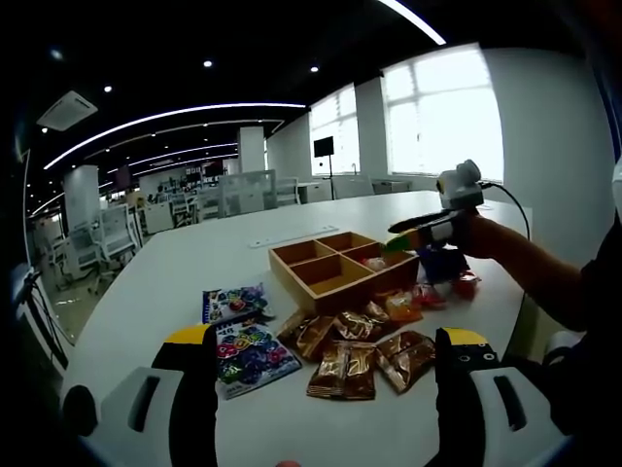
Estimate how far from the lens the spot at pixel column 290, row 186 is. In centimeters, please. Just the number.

334

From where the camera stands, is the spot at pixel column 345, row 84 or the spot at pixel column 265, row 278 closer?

spot at pixel column 265, row 278

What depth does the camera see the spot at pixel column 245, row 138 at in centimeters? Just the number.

500

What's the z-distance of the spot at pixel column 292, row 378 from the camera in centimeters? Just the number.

17

